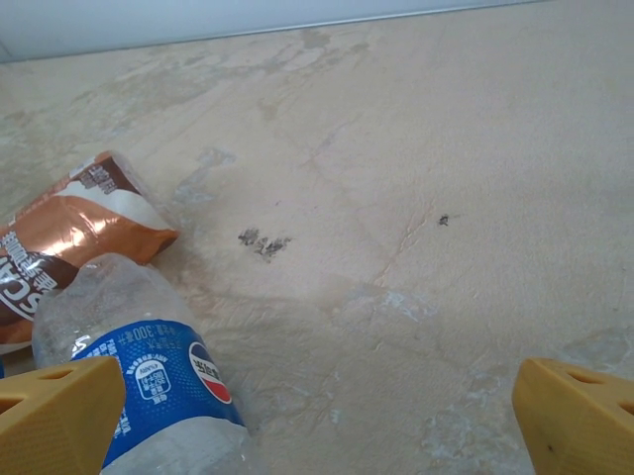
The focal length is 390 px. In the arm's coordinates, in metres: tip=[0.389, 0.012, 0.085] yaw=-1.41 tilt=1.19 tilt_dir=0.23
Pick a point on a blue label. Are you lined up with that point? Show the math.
Blue label: at (174, 385)
Where the gripper would land if lowered straight down: (348, 447)
Error right in the image ≈ -0.050 m
Error up in the image ≈ 0.008 m
Image right, in the arm's axes = (cos(yaw), sin(yaw)) = (cos(-1.41), sin(-1.41)) = (0.160, -0.987)
Image up, in the arm's axes = (-sin(yaw), cos(yaw)) = (0.987, 0.160)
Move = error right × image right + error up × image up = -0.050 × (0.160, -0.987) + 0.008 × (0.987, 0.160) = (0.000, 0.051) m
Target = tip + move = (0.389, 0.012) + (0.000, 0.051) = (0.389, 0.063) m
Length of the move = √(0.000² + 0.051²) = 0.051 m
Lined up (within 0.02 m)? 0.051 ≥ 0.02, so no
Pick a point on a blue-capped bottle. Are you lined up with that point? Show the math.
Blue-capped bottle: at (181, 426)
Where the gripper would land if lowered straight down: (348, 447)
Error right in the image ≈ -0.045 m
Error up in the image ≈ -0.004 m
Image right, in the arm's axes = (cos(yaw), sin(yaw)) = (cos(-1.41), sin(-1.41)) = (0.160, -0.987)
Image up, in the arm's axes = (-sin(yaw), cos(yaw)) = (0.987, 0.160)
Move = error right × image right + error up × image up = -0.045 × (0.160, -0.987) + (-0.004) × (0.987, 0.160) = (-0.011, 0.044) m
Target = tip + move = (0.389, 0.012) + (-0.011, 0.044) = (0.378, 0.056) m
Length of the move = √((-0.011)² + 0.044²) = 0.045 m
Lined up (within 0.02 m)? 0.045 ≥ 0.02, so no
